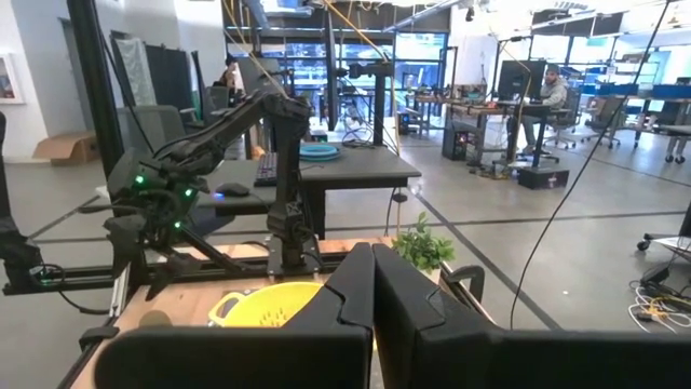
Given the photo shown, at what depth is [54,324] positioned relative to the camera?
6.094 feet

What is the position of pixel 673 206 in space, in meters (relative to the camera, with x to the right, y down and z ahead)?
(3.353, 0.102, 3.521)

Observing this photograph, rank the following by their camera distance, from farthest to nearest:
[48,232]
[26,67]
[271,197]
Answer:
[26,67]
[48,232]
[271,197]

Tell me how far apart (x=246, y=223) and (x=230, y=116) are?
248.3cm

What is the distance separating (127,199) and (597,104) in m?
6.27

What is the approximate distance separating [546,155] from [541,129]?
471 millimetres

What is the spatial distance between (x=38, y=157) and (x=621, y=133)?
29.587ft

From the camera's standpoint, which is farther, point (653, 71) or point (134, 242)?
point (653, 71)

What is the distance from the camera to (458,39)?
5.34 meters

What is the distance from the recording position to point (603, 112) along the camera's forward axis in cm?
507.8

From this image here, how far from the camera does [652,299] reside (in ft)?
6.89

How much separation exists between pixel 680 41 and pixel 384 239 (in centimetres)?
614.2

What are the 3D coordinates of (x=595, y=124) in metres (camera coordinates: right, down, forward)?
(3.755, -1.070, 5.152)

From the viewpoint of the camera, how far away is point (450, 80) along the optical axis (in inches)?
213.81

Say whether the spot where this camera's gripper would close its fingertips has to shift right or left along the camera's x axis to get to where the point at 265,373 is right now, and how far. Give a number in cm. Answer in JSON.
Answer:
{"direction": "left", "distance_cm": 1.8}

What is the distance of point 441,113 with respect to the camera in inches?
231.44

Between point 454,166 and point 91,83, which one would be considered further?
point 454,166

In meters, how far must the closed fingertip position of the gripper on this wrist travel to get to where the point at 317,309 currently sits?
0.05

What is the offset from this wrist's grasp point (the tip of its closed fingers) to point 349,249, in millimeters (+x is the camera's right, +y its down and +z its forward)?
(8, 128, 875)

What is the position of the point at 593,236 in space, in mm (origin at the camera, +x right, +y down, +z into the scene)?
(2136, 334, 2957)

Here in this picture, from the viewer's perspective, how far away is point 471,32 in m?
5.27

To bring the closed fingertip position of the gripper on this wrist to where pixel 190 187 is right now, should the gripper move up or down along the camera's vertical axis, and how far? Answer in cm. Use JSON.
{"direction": "up", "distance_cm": 3.5}

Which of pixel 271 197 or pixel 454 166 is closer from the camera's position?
pixel 271 197

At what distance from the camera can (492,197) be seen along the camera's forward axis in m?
3.83

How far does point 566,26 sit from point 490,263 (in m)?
4.60

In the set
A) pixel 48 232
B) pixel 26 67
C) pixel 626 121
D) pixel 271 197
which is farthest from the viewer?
pixel 626 121

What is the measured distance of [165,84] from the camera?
5.01 m
